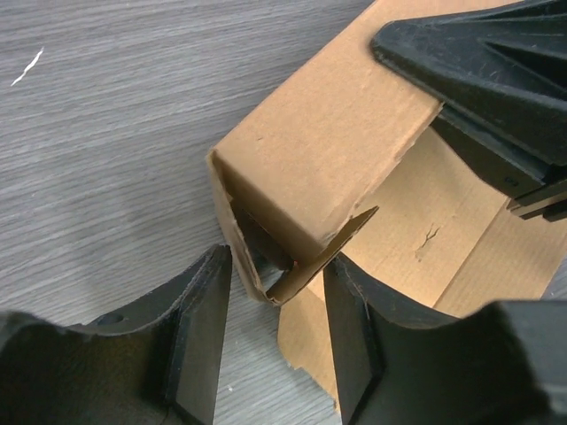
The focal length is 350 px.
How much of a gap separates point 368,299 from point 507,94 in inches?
3.00

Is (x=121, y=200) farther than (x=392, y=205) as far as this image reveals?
No

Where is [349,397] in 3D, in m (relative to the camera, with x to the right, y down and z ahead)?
(0.019, 0.053, 0.100)

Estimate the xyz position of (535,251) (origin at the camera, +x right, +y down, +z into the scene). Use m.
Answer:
(0.181, 0.027, 0.248)

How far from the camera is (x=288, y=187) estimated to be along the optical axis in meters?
0.115

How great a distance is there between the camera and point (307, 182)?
0.116 metres

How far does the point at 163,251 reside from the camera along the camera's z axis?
18.7 cm

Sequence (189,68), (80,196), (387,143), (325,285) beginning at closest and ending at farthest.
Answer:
(387,143)
(325,285)
(80,196)
(189,68)

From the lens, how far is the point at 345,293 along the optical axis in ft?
0.340

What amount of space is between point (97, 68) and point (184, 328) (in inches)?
6.80

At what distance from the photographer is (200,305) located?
9.5cm

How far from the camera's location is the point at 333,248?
0.416 ft

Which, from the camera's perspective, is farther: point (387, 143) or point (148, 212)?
point (148, 212)

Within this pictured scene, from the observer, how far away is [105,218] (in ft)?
0.596

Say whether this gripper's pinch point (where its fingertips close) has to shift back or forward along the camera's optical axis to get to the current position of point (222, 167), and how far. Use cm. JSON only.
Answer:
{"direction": "back", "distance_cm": 2.8}

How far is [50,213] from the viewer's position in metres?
0.175

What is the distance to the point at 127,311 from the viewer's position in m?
0.082

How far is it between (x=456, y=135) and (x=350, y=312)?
8.1cm

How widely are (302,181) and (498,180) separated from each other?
82mm

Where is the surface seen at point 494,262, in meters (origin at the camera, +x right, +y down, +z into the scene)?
(0.145, 0.033, 0.238)

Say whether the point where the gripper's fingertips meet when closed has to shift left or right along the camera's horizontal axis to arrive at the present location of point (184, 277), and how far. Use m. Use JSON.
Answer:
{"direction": "left", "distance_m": 0.028}

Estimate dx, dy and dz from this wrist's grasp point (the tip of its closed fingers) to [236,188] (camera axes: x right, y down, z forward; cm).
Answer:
(-1.5, -2.8, -2.0)

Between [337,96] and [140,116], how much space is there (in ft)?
0.399

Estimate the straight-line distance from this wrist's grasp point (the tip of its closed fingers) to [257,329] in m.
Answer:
0.066

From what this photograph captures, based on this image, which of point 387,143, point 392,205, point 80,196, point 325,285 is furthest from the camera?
point 392,205

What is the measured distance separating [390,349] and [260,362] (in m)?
0.145

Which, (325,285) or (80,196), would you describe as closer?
(325,285)
